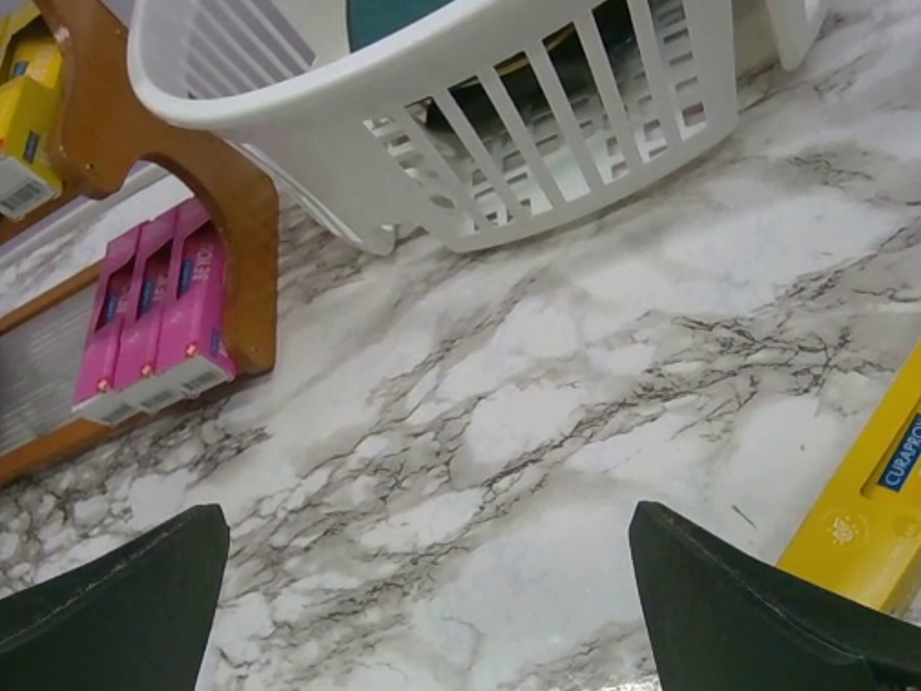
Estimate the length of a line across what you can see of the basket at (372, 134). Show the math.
Real span ≈ 28.4 cm
Edges: (166, 120), (735, 120)
Apparent span = 735 − 166 = 569 px
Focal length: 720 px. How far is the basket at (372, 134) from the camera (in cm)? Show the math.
Distance from the camera = focal length × real span / apparent span = 720 × 28.4 / 569 = 35.9 cm
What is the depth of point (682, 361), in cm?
34.5
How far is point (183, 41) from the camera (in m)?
0.447
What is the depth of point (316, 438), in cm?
43.8
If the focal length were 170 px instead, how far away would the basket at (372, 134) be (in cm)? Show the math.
Distance from the camera = focal length × real span / apparent span = 170 × 28.4 / 569 = 8.5 cm
